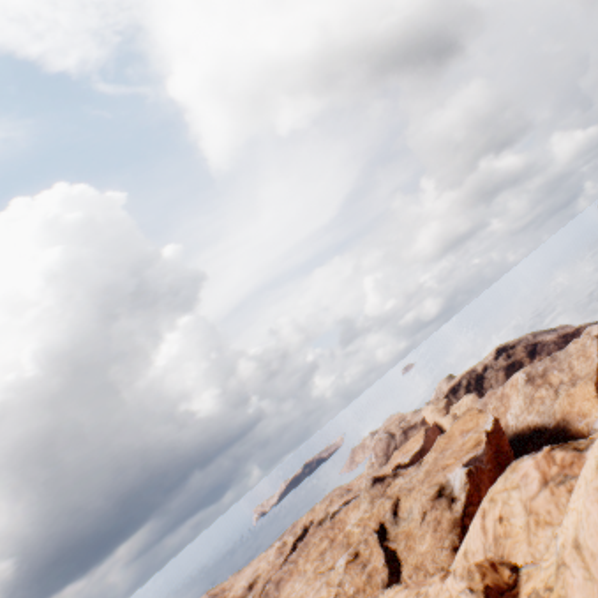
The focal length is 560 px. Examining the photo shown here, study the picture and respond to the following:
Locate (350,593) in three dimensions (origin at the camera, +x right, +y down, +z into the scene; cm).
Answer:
(551, 2562, 5474)

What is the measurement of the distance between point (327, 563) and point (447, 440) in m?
19.1

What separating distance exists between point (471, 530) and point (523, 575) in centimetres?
891

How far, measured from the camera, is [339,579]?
191 feet

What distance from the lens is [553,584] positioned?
26.7 m

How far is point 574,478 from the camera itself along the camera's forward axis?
34.3 meters

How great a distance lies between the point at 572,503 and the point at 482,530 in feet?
38.4

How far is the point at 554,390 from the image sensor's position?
2977 inches

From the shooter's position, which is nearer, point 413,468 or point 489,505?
point 489,505

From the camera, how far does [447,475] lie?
185ft

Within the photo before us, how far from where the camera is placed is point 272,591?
246ft

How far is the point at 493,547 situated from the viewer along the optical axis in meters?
36.0

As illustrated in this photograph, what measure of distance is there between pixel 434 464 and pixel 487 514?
101ft

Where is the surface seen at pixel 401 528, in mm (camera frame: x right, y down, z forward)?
(11109, 22424, 59543)

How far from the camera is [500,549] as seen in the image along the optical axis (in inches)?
1395

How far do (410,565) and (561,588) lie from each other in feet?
93.8

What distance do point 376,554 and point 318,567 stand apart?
1861 cm

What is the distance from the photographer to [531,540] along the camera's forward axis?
3381 cm

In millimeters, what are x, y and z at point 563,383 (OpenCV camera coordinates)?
(37257, 11648, 75364)
